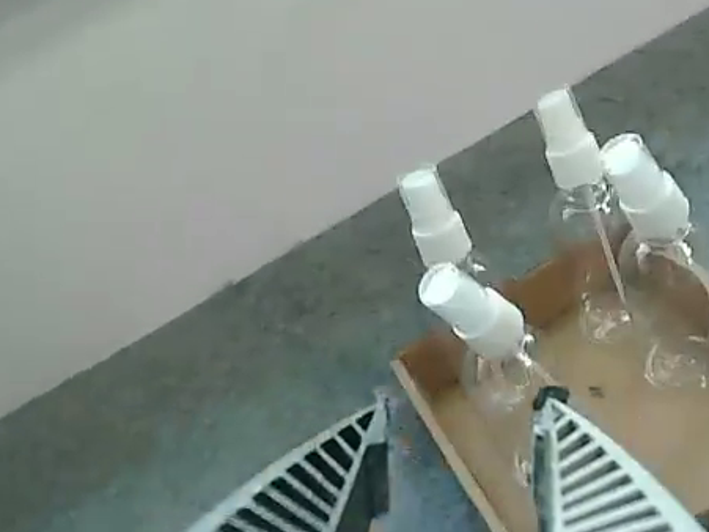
Give me the range from the camera to pixel (304,413).
[1] 64.5 cm
[2] 18.6 cm
[3] 28.1 cm
[4] 42.6 cm
[4]
What's the z-distance of pixel (374,496) from the camera?
[1] 21.6 cm
[2] 12.3 cm
[3] 38.2 cm
[2]
Depth reading at pixel (376,474)?
[1] 8.2 cm
[2] 18.4 cm
[3] 12.3 cm
[3]
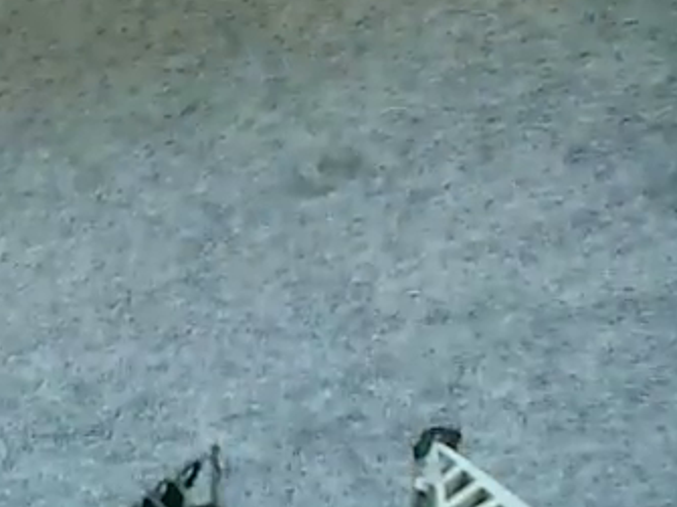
Give me the range from the camera to pixel (550,261).
[1] 11.2 cm
[2] 53.8 cm
[3] 5.1 cm
[4] 24.6 cm
[4]
What's the z-distance of pixel (180,233) from the camera?
[1] 18.2 cm
[2] 29.0 cm
[2]
Depth reading at pixel (302,63)?
[1] 56.7 cm
[2] 33.4 cm
[2]
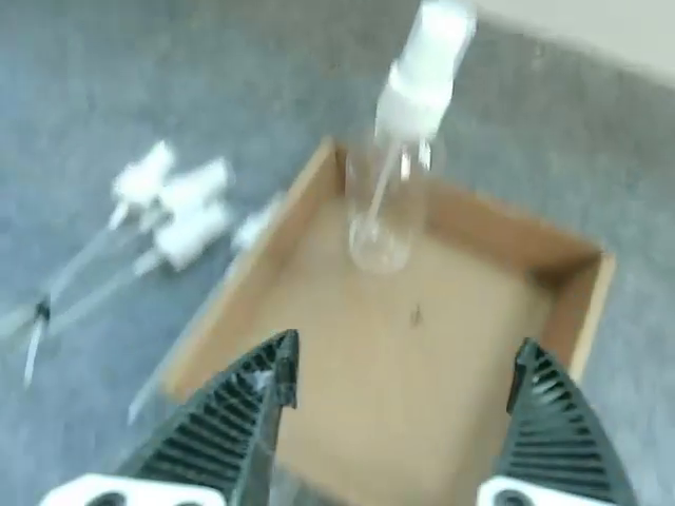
Give me the range from the camera to pixel (514,174).
[1] 29.4 cm
[2] 17.1 cm
[3] 50.4 cm
[1]
What's the z-distance of pixel (158,130) from the camera?
[1] 81.6 cm
[2] 49.5 cm
[3] 30.1 cm
[3]
Depth reading at pixel (23,483)?
[1] 45.5 cm
[2] 21.4 cm
[2]
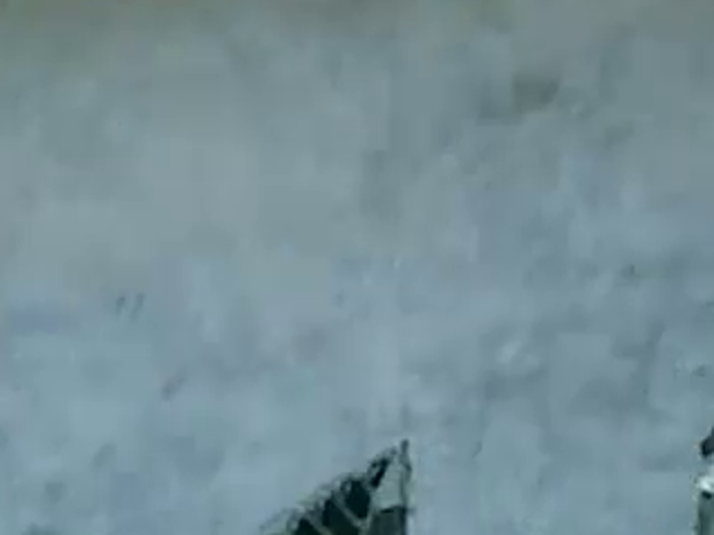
Give me the range from the camera to pixel (683,186).
[1] 39.7 cm
[2] 16.5 cm
[3] 10.6 cm
[4] 25.6 cm
[4]
What's the z-distance of pixel (251,370) from the camera?
[1] 14.0 cm
[2] 49.5 cm
[3] 26.3 cm
[3]
Depth reading at pixel (654,448)?
[1] 36.0 cm
[2] 21.9 cm
[2]
